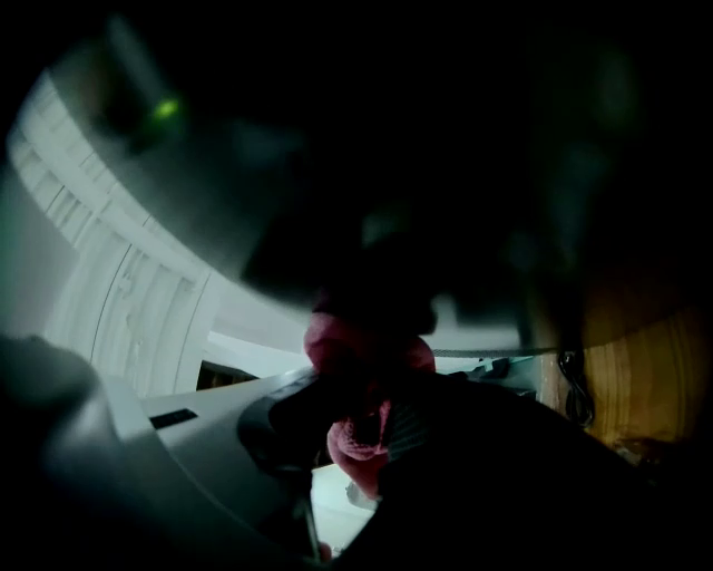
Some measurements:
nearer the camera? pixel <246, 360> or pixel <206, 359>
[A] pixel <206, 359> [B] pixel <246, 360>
[B] pixel <246, 360>

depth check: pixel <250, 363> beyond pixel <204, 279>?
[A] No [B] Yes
[A] No

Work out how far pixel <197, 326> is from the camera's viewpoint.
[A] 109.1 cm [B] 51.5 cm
[A] 109.1 cm

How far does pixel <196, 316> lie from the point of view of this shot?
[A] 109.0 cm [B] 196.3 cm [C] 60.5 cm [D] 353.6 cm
[A] 109.0 cm

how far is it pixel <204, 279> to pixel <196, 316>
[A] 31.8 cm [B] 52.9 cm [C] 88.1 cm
[A] 31.8 cm

